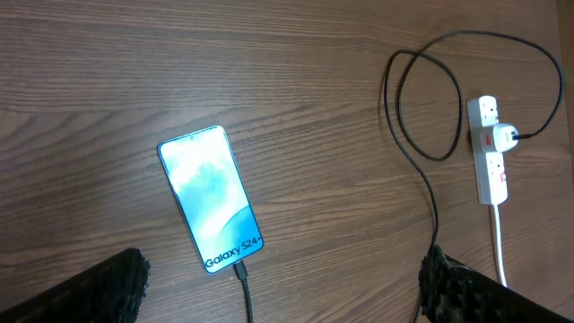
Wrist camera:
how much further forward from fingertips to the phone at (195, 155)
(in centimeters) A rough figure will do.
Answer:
Around 22 centimeters forward.
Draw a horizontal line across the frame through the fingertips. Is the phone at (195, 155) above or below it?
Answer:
In the frame, the phone at (195, 155) is above the fingertips.
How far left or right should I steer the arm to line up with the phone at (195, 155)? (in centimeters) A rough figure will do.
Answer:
I'd say 10 centimeters to the left.
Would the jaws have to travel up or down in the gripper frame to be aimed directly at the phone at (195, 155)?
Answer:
It's down in the gripper's frame.
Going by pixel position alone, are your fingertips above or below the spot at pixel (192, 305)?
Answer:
In the photo, the fingertips are above the spot at pixel (192, 305).
